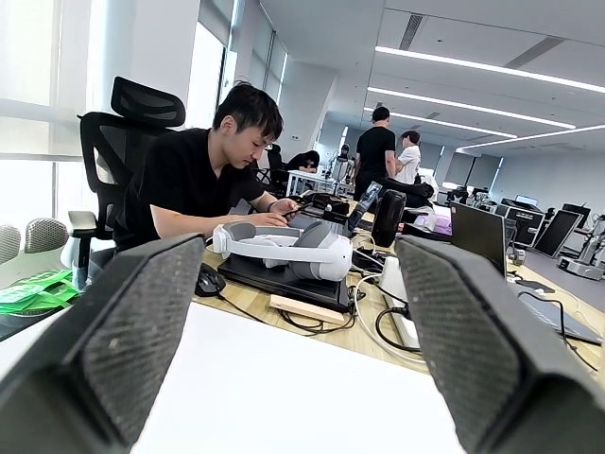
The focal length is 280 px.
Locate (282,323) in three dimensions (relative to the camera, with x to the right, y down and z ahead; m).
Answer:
(-0.032, 0.146, 0.472)

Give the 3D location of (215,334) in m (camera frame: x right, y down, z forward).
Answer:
(-0.122, 0.141, 0.405)

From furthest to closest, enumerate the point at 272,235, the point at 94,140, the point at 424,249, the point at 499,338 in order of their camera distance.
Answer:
the point at 94,140, the point at 272,235, the point at 424,249, the point at 499,338

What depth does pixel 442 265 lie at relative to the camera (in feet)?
0.24

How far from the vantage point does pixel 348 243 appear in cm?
61.1

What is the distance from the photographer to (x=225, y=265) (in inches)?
23.00

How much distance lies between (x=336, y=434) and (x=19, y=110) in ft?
5.34

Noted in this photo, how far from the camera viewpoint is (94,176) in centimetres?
109.0

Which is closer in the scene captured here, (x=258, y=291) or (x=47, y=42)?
(x=258, y=291)

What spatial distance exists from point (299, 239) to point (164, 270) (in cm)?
49.8

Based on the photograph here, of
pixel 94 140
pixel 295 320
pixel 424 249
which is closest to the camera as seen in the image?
pixel 424 249

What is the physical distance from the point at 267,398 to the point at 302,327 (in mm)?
158

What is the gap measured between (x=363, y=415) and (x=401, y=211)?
893mm

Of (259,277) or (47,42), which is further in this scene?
(47,42)

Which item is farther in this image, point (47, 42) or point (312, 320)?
point (47, 42)

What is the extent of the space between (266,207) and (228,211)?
0.16 metres

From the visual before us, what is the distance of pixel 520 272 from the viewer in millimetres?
1139

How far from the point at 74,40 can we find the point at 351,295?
60.91 inches

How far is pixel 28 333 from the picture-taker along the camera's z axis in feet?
1.12

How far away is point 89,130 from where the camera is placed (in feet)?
3.48

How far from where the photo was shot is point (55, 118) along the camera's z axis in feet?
4.21

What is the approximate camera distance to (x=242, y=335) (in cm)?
41.5

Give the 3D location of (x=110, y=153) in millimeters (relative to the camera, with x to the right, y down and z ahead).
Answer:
(-717, -303, 1079)
